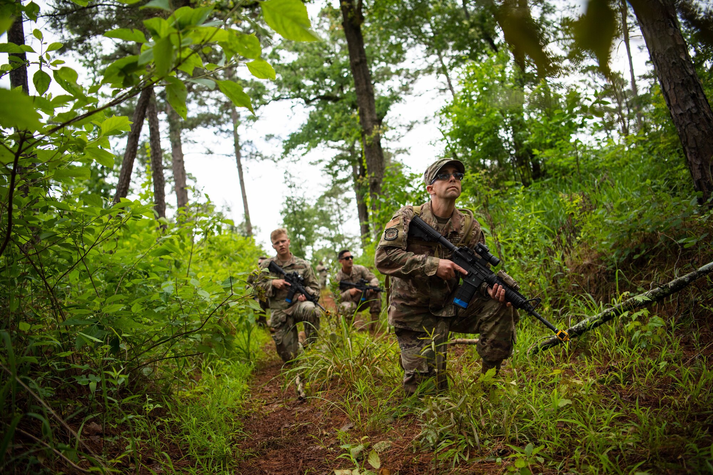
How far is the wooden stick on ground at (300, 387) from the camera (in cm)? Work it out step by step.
Opposite edges: (297, 374), (302, 400)
Real size ≈ 24.6 cm
Size in the image = √((302 - 297)² + (400 - 374)²) = 26 px
Focal length ≈ 430 px
Distance = focal length × real size / size in the image = 430 × 24.6 / 26 = 406.8 cm
